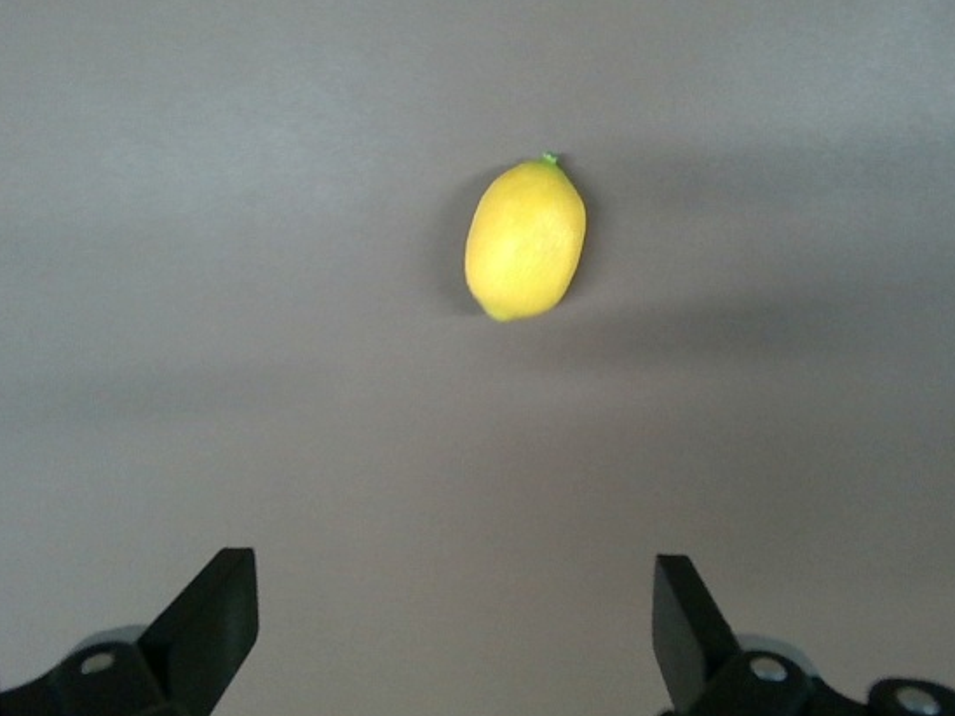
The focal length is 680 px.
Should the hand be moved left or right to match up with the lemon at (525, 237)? The answer is right.
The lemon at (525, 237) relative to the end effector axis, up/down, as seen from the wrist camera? The lemon at (525, 237) is 9.4 centimetres up.
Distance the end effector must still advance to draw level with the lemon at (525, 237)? About 20.0 centimetres along the axis.
